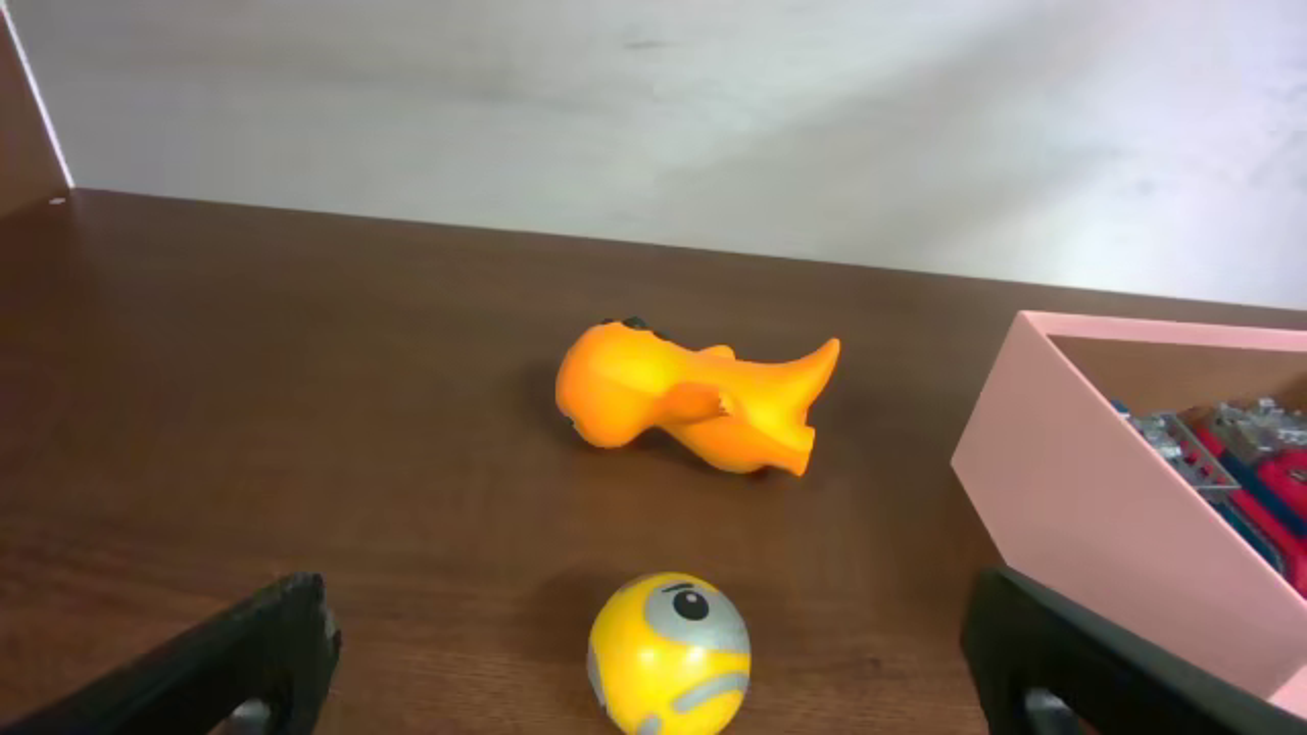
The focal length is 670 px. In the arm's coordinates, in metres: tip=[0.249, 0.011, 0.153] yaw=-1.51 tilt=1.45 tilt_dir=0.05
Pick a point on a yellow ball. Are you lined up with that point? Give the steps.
Yellow ball: at (668, 635)
Where the gripper would land if it went straight down: below the image
Offset right in the image ≈ 0.016 m
Offset up in the image ≈ 0.074 m
Image right, in the arm's axes = (cos(yaw), sin(yaw)) = (cos(-1.51), sin(-1.51)) = (0.061, -0.998)
Image up, in the arm's axes = (-sin(yaw), cos(yaw)) = (0.998, 0.061)
Move = offset right × image right + offset up × image up = 0.016 × (0.061, -0.998) + 0.074 × (0.998, 0.061) = (0.075, -0.011) m
Target = tip + move = (0.249, 0.011) + (0.075, -0.011) = (0.324, 0.000) m
Length of the move = √(0.075² + (-0.011)²) = 0.076 m
Lined up (within 0.02 m)? 0.076 ≥ 0.02, so no
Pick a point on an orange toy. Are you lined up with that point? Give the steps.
Orange toy: at (728, 405)
Where the gripper would land if it went straight down: below the image
Offset right in the image ≈ 0.045 m
Offset up in the image ≈ 0.198 m
Image right, in the arm's axes = (cos(yaw), sin(yaw)) = (cos(-1.51), sin(-1.51)) = (0.061, -0.998)
Image up, in the arm's axes = (-sin(yaw), cos(yaw)) = (0.998, 0.061)
Move = offset right × image right + offset up × image up = 0.045 × (0.061, -0.998) + 0.198 × (0.998, 0.061) = (0.200, -0.033) m
Target = tip + move = (0.249, 0.011) + (0.200, -0.033) = (0.449, -0.022) m
Length of the move = √(0.200² + (-0.033)²) = 0.203 m
Lined up (within 0.02 m)? 0.203 ≥ 0.02, so no
